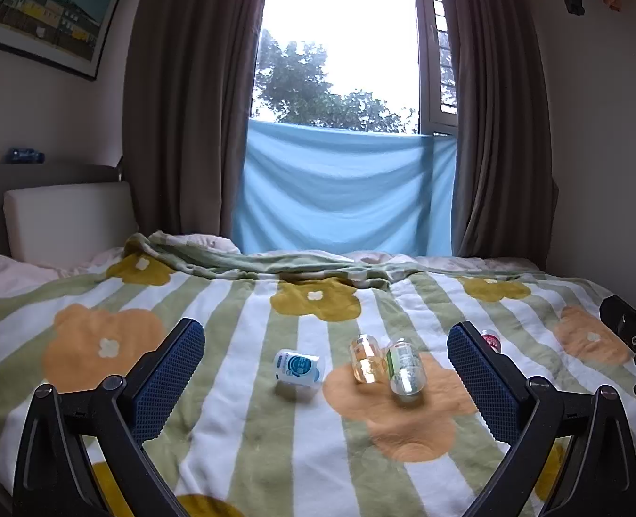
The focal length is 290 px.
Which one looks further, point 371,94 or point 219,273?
point 371,94

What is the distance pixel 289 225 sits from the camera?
1.351 meters

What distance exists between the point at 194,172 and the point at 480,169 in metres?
1.274

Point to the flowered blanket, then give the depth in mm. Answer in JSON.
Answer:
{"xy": [215, 422], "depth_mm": 369}

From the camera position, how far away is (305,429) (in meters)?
0.376

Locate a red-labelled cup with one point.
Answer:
(491,340)

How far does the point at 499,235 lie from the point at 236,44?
153.6cm

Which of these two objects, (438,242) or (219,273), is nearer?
(219,273)

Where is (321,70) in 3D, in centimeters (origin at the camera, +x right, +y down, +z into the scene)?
(0.9, -91.6, 121.6)

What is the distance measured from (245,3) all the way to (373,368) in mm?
1445

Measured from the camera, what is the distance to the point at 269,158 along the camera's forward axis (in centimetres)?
126.8

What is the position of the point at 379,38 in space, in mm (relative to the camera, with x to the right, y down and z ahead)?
(316, -1139, 1172)

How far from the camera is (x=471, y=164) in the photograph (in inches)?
46.53

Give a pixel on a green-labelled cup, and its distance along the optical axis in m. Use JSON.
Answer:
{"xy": [404, 367], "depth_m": 0.447}

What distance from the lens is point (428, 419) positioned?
382 millimetres

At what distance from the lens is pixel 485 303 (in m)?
0.721

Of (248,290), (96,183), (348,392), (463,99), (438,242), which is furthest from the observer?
(438,242)

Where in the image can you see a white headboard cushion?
(64,219)

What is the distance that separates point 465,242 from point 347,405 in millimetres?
1127

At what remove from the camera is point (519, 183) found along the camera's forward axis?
3.938 ft

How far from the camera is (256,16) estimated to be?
3.055ft

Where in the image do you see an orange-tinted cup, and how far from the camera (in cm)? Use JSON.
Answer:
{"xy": [366, 358], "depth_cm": 49.6}

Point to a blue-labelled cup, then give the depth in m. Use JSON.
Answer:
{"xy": [298, 367], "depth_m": 0.449}
